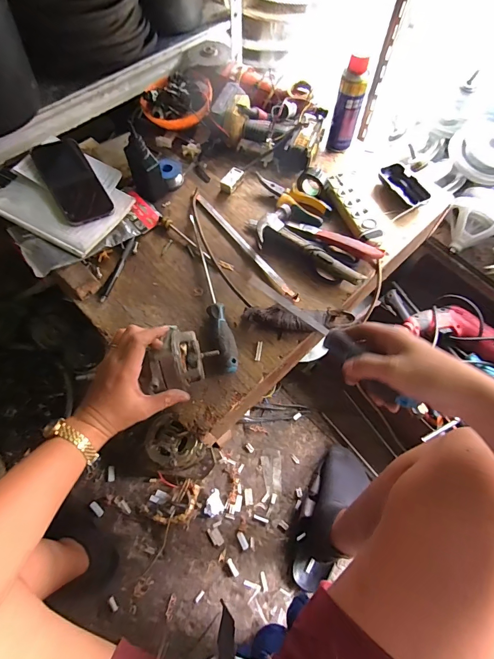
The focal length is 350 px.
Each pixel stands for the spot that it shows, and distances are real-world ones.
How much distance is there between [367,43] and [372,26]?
0.100ft

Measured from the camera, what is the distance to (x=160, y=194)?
2.239 feet

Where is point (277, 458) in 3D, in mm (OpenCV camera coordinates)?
(68, 285, 783)

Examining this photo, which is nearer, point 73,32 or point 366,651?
point 366,651

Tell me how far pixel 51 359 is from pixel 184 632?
2.008 ft

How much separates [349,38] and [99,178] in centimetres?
69.3

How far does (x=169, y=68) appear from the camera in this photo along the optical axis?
748 mm

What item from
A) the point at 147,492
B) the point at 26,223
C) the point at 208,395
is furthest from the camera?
the point at 147,492

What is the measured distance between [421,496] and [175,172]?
65.7 centimetres

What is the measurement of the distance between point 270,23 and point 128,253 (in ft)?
2.311

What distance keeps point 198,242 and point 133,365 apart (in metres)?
0.291

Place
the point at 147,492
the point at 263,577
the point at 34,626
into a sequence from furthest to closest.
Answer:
the point at 147,492 > the point at 263,577 > the point at 34,626

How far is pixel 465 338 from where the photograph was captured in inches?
28.62

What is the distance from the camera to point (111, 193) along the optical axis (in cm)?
63.7

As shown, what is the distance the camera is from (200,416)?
50.3 centimetres

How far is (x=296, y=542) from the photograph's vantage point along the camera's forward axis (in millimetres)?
695

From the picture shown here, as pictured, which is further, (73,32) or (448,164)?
(448,164)

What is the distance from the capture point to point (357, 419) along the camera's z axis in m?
0.800

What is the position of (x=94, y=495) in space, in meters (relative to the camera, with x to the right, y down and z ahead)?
(-0.325, 0.353, 0.750)

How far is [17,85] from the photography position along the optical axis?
23.36 inches

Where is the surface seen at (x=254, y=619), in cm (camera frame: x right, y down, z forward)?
(1.3, 54.3, 66.2)

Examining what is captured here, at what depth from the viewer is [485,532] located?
0.302 meters

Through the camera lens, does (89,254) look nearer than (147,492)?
Yes
